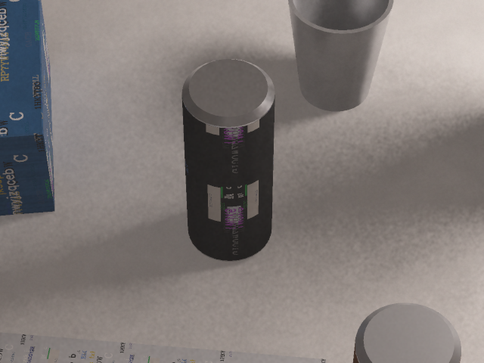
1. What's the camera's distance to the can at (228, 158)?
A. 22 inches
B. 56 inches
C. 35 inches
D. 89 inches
C.
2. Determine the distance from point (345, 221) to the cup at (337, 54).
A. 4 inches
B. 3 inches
A.
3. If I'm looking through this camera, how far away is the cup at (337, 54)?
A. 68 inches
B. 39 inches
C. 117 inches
B.
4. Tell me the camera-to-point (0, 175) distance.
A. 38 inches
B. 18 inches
A.
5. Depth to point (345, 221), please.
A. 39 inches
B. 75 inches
A.
